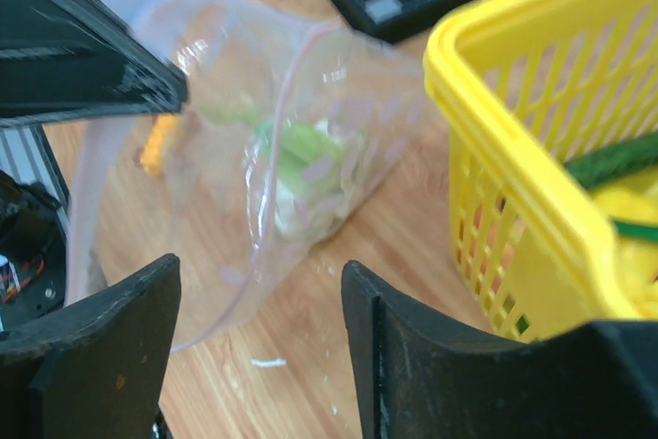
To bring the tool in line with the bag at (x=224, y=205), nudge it left.
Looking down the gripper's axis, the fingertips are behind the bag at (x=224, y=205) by 22.4 cm.
